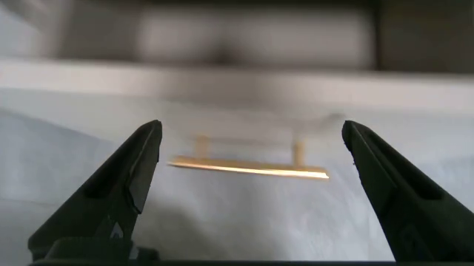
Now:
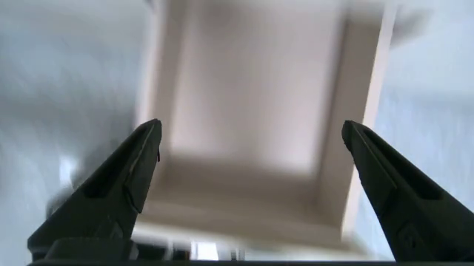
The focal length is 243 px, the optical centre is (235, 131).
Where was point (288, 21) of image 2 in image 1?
[288, 53]
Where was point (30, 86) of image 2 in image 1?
out of view
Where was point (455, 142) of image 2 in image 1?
out of view
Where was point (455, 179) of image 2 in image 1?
out of view
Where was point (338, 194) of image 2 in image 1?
out of view
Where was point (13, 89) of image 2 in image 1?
out of view
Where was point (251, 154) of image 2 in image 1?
out of view
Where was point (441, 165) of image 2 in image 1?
out of view
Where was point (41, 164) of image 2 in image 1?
out of view
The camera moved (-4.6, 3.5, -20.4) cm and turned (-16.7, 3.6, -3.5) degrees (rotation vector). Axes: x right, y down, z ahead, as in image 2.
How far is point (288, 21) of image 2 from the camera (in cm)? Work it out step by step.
Match in image 1: (288, 53)
Lens distortion: small
With the camera's turn undone = (288, 53) rotated by (16.7, -3.6, 3.5) degrees = (287, -30)
Parallax in y = -30 - 21 = -51 px
Pixels from centre = -30 - 131 = -161 px
Depth = (focal length × move down - pixels from centre × move ahead) / parallax = (243 × 3.5 - (-161) × (-20.4)) / (-51) = (850.5 - 3284.4) / (-51) = -2433.9 / (-51) = 47.7 cm
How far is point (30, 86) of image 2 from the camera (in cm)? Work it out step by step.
Match in image 1: out of view, so can't triangulate
Depth ≈ 89.5 cm
